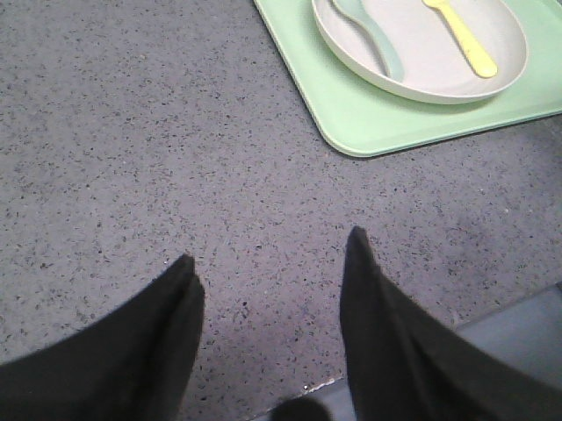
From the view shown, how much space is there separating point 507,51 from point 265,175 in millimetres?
305

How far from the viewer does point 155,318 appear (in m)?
0.085

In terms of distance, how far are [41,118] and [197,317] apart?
0.281 meters

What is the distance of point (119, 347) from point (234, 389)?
7.85 inches

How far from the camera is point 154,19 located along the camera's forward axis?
0.406 m

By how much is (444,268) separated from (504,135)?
0.165m

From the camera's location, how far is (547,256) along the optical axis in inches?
13.41

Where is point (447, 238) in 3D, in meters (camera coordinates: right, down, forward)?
(0.128, 0.036, 0.334)

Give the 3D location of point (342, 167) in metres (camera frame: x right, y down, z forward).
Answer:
(0.049, -0.020, 0.353)

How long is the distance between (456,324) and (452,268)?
41mm

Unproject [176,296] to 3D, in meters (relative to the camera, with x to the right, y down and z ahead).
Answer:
(-0.024, 0.024, 0.097)

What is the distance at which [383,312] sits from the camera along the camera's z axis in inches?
3.71

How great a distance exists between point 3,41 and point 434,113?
0.379 metres

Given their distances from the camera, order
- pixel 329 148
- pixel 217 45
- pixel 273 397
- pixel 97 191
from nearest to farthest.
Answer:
pixel 273 397, pixel 97 191, pixel 329 148, pixel 217 45

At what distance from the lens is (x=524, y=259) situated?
0.336 m

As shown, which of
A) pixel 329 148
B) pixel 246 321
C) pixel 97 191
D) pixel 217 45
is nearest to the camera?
pixel 246 321

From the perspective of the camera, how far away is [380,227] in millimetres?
329

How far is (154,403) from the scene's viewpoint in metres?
0.086

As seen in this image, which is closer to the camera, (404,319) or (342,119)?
(404,319)

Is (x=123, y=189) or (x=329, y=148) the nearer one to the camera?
(x=123, y=189)

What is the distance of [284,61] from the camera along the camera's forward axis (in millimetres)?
397

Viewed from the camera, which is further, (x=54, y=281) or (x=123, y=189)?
(x=123, y=189)

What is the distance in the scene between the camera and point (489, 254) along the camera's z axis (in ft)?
1.090
